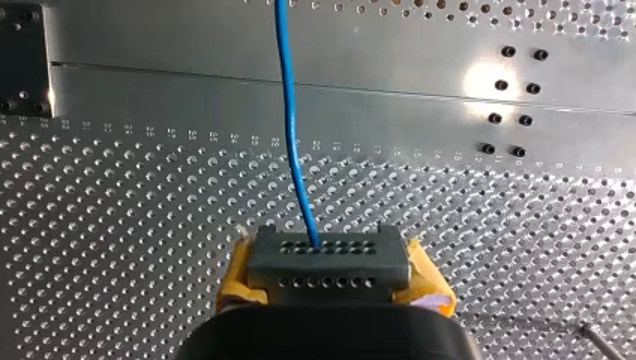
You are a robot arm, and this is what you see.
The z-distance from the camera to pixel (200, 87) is 17 inches.
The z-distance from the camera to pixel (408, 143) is 17 inches.
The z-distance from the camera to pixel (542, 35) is 16 inches.
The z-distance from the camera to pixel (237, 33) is 16 inches.
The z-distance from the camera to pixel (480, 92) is 17 inches.
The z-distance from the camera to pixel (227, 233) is 18 inches.
